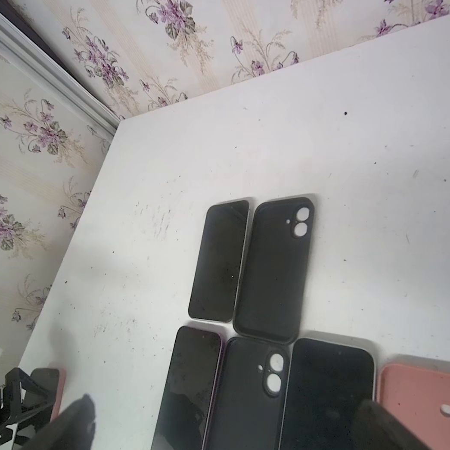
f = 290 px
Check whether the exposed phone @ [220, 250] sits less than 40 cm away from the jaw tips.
Yes.
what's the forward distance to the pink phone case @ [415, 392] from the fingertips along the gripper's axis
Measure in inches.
3.4
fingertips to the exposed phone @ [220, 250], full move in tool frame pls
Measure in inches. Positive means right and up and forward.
(+0.1, -3.2, +10.6)
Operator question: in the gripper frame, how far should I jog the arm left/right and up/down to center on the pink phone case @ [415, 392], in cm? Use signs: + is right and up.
(+14.8, -10.1)
